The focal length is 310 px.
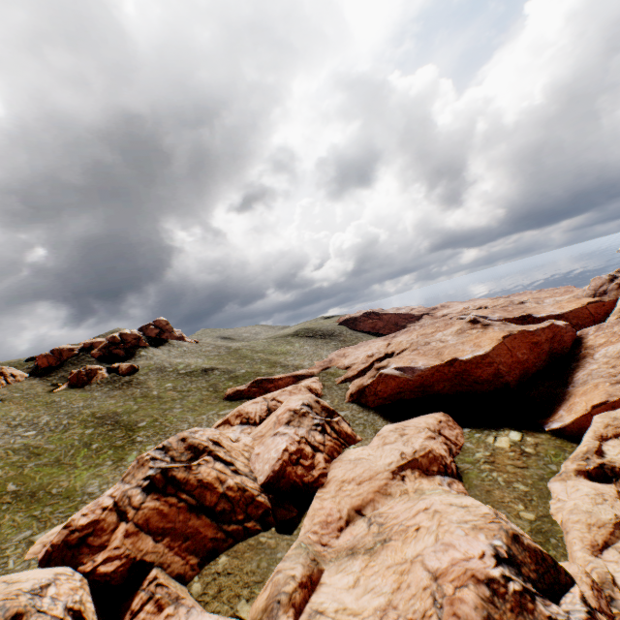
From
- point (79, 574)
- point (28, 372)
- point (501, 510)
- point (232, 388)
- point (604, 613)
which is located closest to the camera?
point (604, 613)

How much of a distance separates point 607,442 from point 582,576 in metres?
17.7

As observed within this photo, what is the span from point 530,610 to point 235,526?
69.6ft

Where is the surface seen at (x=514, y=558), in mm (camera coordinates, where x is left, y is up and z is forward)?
(-11566, -14027, 17500)

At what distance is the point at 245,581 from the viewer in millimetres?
22828

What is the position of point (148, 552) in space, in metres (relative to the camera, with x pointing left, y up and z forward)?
(12.12, -18.24, 23.30)

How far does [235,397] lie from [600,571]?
47866mm

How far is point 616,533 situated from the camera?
22.8m

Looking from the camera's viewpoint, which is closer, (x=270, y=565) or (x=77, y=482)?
(x=270, y=565)

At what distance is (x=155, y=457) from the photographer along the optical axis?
2995 cm

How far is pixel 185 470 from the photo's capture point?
28547mm

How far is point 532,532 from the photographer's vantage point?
82.7 ft

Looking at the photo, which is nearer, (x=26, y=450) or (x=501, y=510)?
(x=501, y=510)

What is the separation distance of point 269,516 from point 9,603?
17.3 meters

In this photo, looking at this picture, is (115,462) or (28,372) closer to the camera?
(115,462)

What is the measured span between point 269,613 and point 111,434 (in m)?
36.2

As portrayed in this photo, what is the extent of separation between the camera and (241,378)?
63.6 meters

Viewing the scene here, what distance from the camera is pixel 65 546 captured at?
2298cm

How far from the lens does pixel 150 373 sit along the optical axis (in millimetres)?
65000

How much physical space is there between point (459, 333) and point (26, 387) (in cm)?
8660

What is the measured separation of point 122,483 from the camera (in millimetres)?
28375

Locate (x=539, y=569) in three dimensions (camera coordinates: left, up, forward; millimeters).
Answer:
(-13141, -14864, 17781)

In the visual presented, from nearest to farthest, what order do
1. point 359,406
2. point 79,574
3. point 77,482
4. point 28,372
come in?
point 79,574 → point 77,482 → point 359,406 → point 28,372
